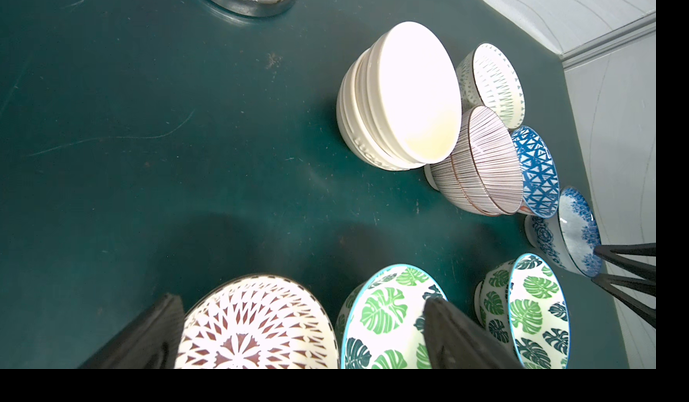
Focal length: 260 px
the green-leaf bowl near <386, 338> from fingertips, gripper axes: 7.7 cm right, 15.6 cm down, 8.6 cm forward
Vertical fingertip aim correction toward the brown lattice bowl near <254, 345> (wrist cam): down
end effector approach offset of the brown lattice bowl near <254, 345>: 5.2 cm
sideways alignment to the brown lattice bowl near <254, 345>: 3.6 cm left
